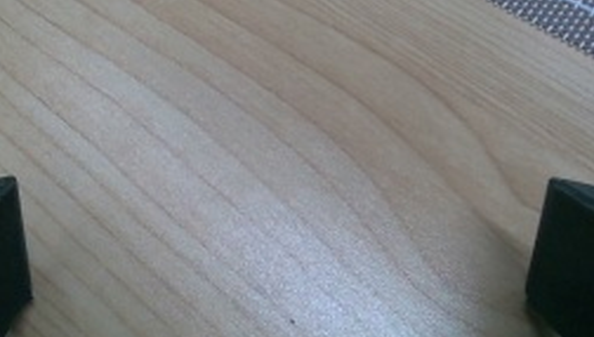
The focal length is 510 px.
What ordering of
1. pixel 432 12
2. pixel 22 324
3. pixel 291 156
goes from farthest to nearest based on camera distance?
pixel 432 12, pixel 291 156, pixel 22 324

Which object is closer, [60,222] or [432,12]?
[60,222]

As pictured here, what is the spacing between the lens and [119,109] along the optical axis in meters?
0.11

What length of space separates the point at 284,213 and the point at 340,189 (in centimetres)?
1.3

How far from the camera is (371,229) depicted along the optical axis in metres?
0.10

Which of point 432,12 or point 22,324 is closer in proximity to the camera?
point 22,324

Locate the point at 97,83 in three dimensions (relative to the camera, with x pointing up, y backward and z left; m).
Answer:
(0.019, -0.112, 0.045)

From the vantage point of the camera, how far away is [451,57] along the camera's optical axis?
4.92 inches

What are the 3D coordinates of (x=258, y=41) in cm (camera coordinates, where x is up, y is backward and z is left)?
(3.0, -12.1, 1.0)

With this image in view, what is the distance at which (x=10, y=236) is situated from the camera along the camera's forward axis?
7.3 cm

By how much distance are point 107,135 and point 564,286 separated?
3.46 inches

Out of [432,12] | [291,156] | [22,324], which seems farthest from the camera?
[432,12]

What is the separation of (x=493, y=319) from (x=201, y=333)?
0.05 m

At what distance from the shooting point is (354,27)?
0.414ft

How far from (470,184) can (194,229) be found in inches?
2.25

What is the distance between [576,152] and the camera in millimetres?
117

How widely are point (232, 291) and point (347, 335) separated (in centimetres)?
2.2

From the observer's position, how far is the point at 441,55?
12.5cm

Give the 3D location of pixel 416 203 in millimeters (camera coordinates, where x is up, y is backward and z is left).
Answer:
(-7, -107, -24)

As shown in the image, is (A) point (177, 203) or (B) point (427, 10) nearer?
(A) point (177, 203)

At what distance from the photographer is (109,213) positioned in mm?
99

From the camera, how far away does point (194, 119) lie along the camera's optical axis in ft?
0.36
